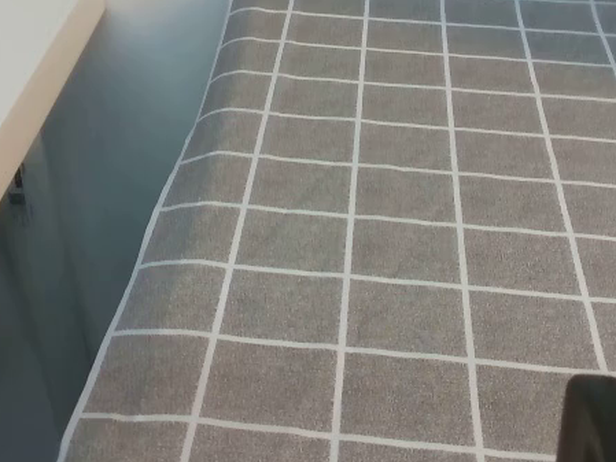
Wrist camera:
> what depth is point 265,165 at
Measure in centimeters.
39.7 centimeters
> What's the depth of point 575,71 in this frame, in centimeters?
49.6 centimeters
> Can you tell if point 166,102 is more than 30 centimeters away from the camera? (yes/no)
yes
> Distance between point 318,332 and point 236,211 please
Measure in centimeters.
8.0 centimeters
